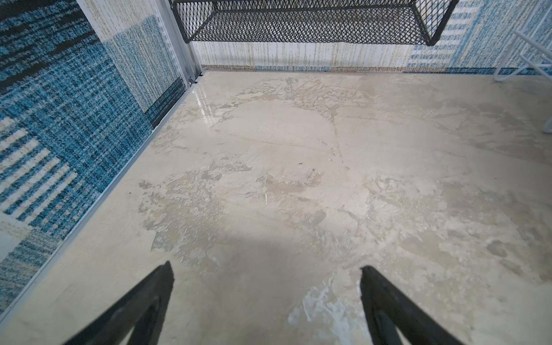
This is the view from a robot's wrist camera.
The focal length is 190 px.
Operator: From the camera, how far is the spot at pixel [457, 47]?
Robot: About 32.6 cm
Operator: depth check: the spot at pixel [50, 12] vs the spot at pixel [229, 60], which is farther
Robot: The spot at pixel [229, 60]
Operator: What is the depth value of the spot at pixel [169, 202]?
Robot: About 21.3 cm
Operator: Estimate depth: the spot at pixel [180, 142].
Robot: About 27.3 cm
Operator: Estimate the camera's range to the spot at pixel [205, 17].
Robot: About 34.3 cm
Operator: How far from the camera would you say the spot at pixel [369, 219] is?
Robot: About 18.0 cm
